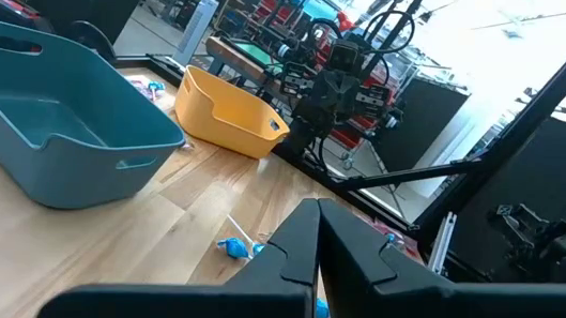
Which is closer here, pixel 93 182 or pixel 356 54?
pixel 93 182

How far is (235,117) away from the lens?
2.427 feet

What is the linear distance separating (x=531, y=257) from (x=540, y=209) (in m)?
0.12

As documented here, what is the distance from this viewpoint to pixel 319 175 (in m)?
0.78

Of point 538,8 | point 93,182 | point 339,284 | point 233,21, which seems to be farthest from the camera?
point 233,21

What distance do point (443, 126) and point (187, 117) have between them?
4.34 metres

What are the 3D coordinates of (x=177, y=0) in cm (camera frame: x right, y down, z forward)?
(-147.6, -220.6, 479.8)

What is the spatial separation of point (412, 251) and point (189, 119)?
1.743 feet

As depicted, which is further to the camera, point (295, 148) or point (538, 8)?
point (538, 8)

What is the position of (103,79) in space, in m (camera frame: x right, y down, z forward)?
(-0.217, -0.096, 0.419)

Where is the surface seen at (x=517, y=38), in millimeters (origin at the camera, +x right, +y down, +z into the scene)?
(2708, -1398, 3906)

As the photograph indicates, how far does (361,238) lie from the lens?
3.01 inches

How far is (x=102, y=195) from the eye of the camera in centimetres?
32.3

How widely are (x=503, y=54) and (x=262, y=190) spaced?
14.749 ft

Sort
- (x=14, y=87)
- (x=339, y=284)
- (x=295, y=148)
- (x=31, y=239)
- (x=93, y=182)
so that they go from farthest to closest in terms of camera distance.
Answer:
(x=295, y=148)
(x=14, y=87)
(x=93, y=182)
(x=31, y=239)
(x=339, y=284)

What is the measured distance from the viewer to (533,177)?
649 mm

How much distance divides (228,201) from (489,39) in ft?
15.09

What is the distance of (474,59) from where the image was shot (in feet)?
13.55

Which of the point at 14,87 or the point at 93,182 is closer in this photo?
the point at 93,182

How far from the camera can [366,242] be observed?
0.07 meters

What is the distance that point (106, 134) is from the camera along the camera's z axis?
416 millimetres

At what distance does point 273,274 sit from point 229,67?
6.156 ft

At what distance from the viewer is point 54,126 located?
15.21 inches
